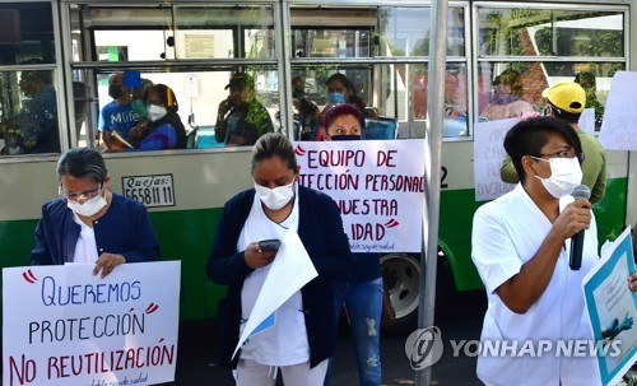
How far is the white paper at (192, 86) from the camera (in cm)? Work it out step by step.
Endpoints: (191, 75), (191, 97)
Real size: about 15.2 cm
Size in the image = 97 - 75 = 22 px
Focal length: about 730 px
Depth = focal length * real size / size in the image = 730 * 15.2 / 22 = 504.4 cm
